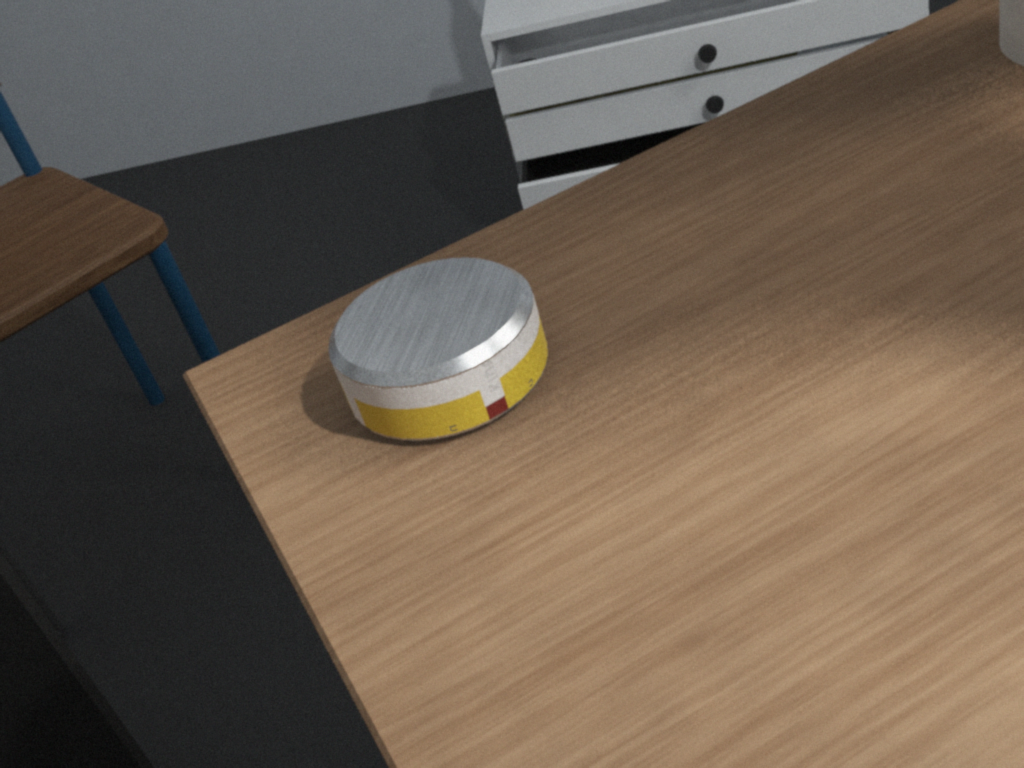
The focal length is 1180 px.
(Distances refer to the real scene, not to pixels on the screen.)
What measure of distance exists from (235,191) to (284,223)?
26.4 centimetres

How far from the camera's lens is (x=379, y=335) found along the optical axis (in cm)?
46.5

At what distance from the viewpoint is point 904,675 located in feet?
1.07

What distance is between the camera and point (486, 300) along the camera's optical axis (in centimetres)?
46.6

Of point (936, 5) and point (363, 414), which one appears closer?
point (363, 414)

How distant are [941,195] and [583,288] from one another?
6.28 inches

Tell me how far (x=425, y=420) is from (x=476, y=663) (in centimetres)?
11.2

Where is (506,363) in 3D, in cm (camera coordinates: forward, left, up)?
(44.9, 0.2, 0.8)

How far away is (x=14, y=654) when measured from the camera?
1103mm

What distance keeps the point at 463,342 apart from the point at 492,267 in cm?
5.1

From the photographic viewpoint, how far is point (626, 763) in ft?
1.07

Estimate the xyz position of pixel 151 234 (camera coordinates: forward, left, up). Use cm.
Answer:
(155.2, 47.4, 19.7)

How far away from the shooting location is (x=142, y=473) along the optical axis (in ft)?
6.32

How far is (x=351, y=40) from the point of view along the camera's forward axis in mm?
2772

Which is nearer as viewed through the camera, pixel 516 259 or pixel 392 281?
pixel 392 281

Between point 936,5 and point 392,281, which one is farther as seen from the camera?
point 936,5

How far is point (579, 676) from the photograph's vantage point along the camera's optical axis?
0.35 meters
